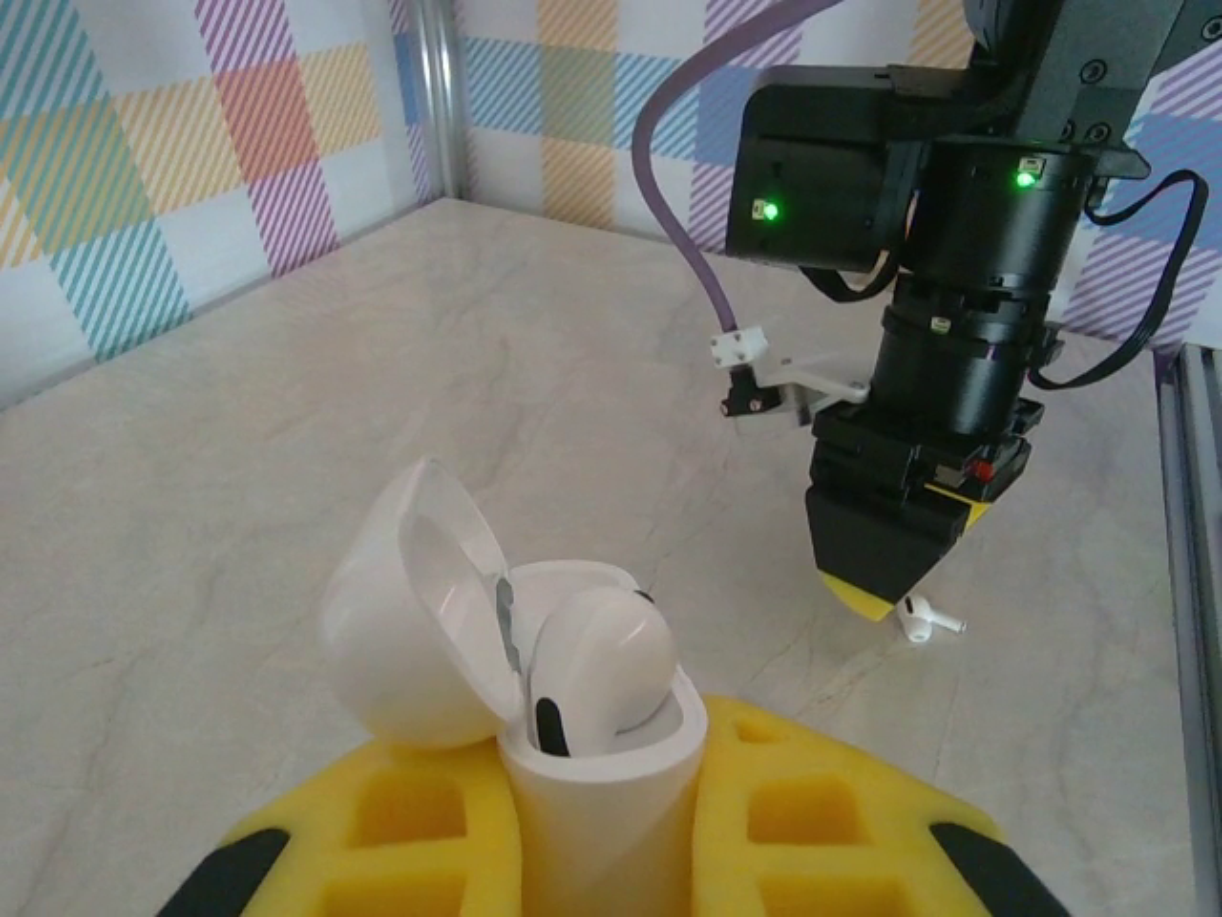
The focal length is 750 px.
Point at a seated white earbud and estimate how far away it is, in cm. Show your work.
Pixel: (604, 660)
Edges: (529, 671), (674, 671)
Size in pixels = 674 - 529 = 145 px
Actual size ≈ 1.4 cm
Depth = focal length · actual size / size in pixels = 750 · 1.4 / 145 = 7.2 cm
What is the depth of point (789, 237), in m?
0.279
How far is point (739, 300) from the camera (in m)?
0.653
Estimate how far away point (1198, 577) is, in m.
0.403
